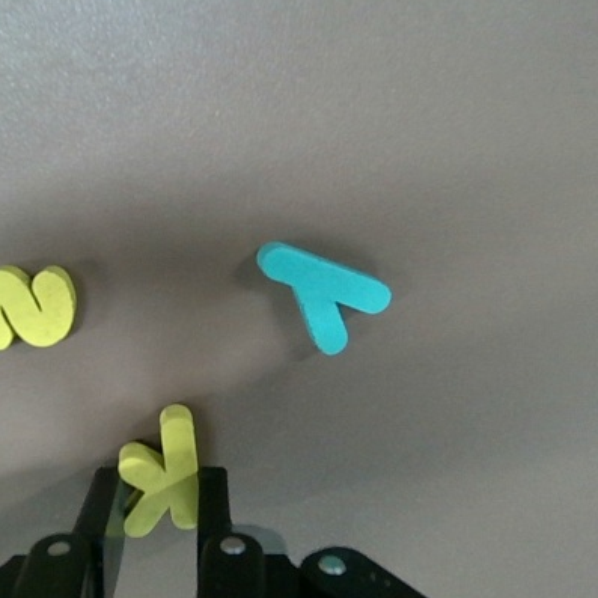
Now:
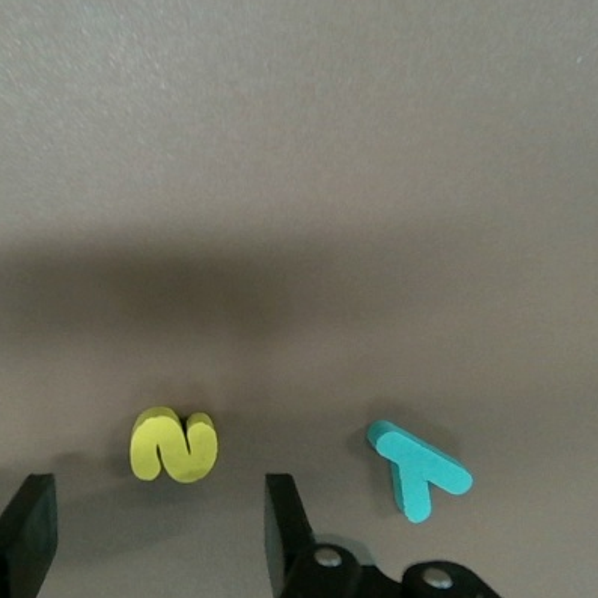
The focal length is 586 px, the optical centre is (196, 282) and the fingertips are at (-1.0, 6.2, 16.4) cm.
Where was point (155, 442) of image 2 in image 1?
out of view
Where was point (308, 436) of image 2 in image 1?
[185, 272]
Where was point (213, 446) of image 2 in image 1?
[65, 297]
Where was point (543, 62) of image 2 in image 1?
out of view
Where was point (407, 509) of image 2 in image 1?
[319, 340]
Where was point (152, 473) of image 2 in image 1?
[4, 341]
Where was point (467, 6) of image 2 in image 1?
out of view
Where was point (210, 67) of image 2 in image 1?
out of view
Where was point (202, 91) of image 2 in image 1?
out of view
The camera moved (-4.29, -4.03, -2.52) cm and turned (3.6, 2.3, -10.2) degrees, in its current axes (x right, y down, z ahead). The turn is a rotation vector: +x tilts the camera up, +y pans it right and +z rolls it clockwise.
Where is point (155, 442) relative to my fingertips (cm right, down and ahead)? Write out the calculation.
Same point in image 1: out of view, so can't triangulate
Estimated depth ~ 16.4 cm
Right of the camera = (x - centre x) * depth / focal length = (155 - 196) * 16.4 / 586 = -1.1 cm
Down from the camera = (y - centre y) * depth / focal length = (442 - 282) * 16.4 / 586 = 4.5 cm
Offset = (right, down, depth) - fingertips = (-1.1, 4.5, 16.4) - (-1.0, 6.2, 16.4) = (-0.1, -1.7, 0.0) cm
Between the fingers? maybe
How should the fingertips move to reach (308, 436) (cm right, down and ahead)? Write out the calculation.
Same point in image 1: (185, 272)
Lens distortion: small
With the camera's turn undone = (185, 272) rotated by (-3.6, -2.3, 10.2) degrees = (160, 305)
Shift in x = 160 - 308 = -148 px
Pixels from centre = 160 - 196 = -36 px
Depth = (focal length * move right - pixels from centre * move ahead) / shift = (586 * (-4.29) - (-36) * (-2.52)) / (-148) = (-2513.94 - 90.72) / (-148) = -2604.66 / (-148) = 17.6 cm
Right of the camera = (x - centre x) * depth / focal length = (308 - 196) * 17.6 / 586 = 3.4 cm
Down from the camera = (y - centre y) * depth / focal length = (436 - 282) * 17.6 / 586 = 4.6 cm
Offset = (right, down, depth) - fingertips = (3.4, 4.6, 17.6) - (-1.0, 6.2, 16.4) = (4.4, -1.6, 1.2) cm
Between the fingers? maybe
